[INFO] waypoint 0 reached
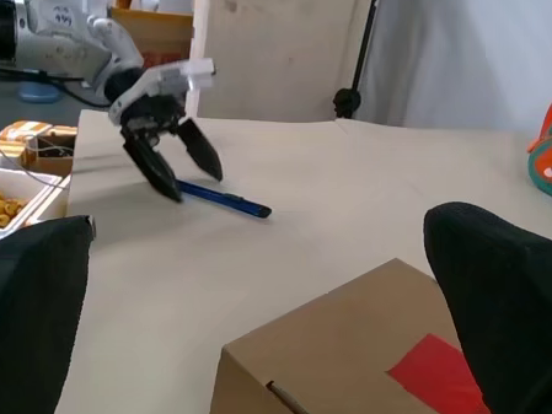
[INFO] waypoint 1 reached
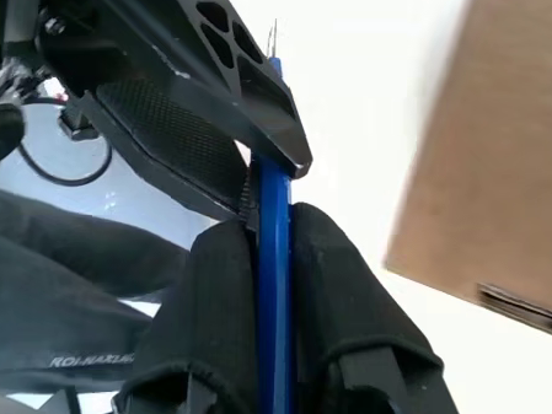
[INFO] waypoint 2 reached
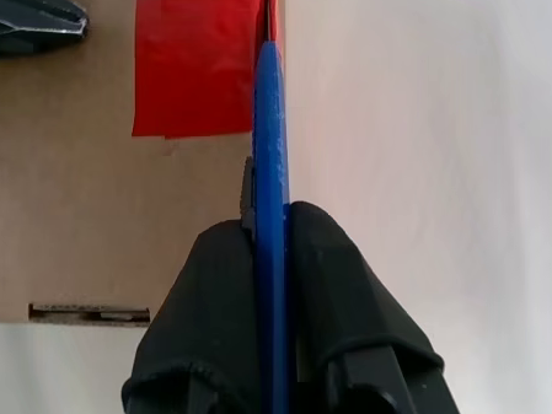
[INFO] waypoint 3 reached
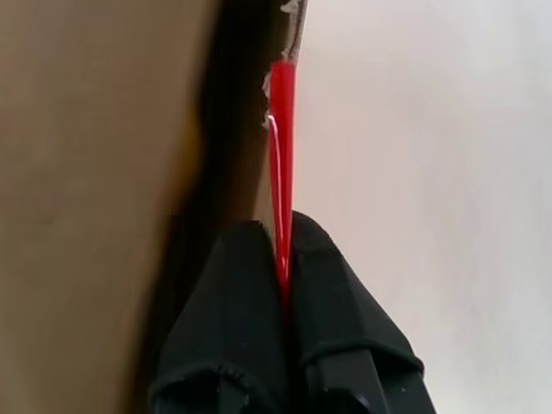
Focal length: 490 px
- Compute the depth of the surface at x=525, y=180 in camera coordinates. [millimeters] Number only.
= 211
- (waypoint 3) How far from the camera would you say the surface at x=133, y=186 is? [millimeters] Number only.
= 100
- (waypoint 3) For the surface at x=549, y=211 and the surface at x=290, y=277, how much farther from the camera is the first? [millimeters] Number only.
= 139
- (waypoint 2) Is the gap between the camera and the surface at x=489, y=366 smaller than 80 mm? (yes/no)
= No
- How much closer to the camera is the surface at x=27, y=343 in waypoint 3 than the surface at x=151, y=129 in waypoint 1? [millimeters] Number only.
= 27
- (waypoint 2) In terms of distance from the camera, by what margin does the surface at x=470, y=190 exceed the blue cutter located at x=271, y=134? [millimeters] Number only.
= 93
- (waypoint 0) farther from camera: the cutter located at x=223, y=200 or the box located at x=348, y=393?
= cutter
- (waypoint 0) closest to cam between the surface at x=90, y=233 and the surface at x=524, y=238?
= surface at x=524, y=238
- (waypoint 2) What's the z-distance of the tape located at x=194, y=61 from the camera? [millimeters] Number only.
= 122
